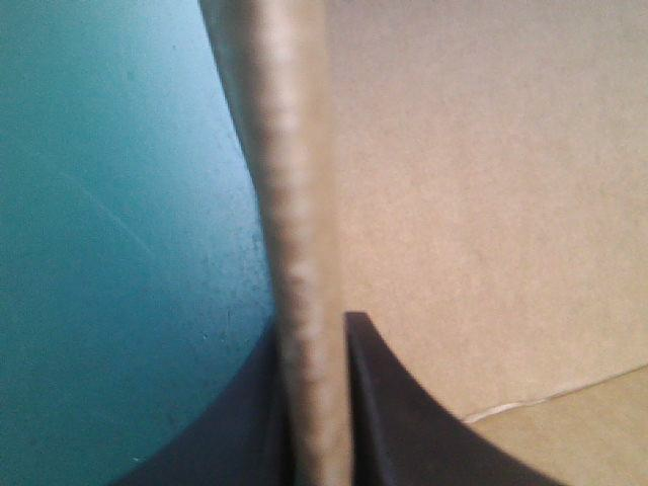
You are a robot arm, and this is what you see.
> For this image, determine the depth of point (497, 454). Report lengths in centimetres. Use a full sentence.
From the viewpoint of this photo, point (497, 454) is 6.4 centimetres away.
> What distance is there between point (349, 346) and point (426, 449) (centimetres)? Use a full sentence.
Point (426, 449) lies at a distance from point (349, 346) of about 3.4 centimetres.
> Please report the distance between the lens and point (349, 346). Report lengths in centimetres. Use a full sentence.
The distance between the lens and point (349, 346) is 9.9 centimetres.
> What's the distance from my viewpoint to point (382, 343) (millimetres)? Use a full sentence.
Point (382, 343) lies at roughly 100 millimetres from the camera.
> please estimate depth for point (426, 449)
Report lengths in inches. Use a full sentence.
The depth of point (426, 449) is 2.6 inches.
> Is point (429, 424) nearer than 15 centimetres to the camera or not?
yes
